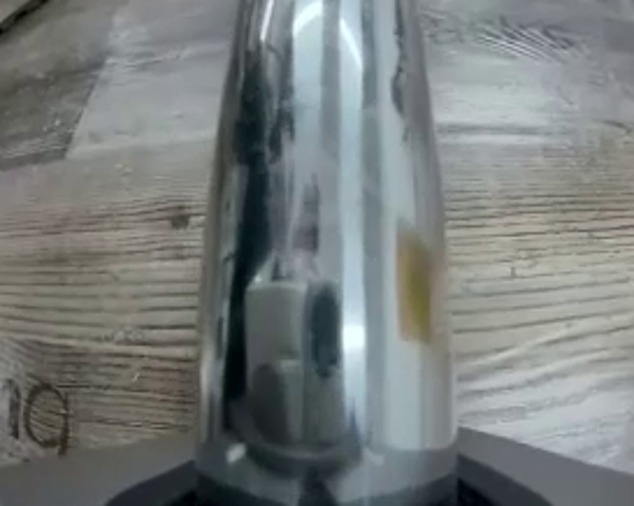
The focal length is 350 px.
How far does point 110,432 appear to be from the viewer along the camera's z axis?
115 millimetres

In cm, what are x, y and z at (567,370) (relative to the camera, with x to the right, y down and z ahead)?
(8.9, 4.2, 10.5)

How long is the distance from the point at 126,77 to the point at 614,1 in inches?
12.86

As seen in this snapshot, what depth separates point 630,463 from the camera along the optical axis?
9.0cm

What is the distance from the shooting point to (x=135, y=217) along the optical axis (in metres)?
0.146

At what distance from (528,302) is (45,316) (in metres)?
0.199

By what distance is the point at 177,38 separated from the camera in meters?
0.185

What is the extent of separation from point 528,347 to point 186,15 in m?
0.258

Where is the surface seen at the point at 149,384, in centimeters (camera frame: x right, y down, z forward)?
(-6.2, 4.9, 12.1)

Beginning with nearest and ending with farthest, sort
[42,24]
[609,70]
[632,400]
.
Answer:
[632,400]
[609,70]
[42,24]

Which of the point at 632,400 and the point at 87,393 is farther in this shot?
the point at 87,393

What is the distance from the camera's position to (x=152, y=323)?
5.06 inches

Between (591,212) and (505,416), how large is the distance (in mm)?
90

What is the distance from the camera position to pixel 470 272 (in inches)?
4.77

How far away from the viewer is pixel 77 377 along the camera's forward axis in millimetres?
124

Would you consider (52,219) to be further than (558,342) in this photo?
Yes

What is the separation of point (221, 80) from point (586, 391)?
8.31 inches

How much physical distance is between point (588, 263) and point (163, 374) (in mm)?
167

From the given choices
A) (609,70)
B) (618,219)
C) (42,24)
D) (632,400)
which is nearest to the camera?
(632,400)

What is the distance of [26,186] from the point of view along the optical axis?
162 mm

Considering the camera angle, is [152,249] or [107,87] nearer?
[152,249]

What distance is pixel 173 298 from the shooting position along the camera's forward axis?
13.1 centimetres

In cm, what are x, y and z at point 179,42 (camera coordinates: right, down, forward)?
(-8.2, -12.3, 18.3)
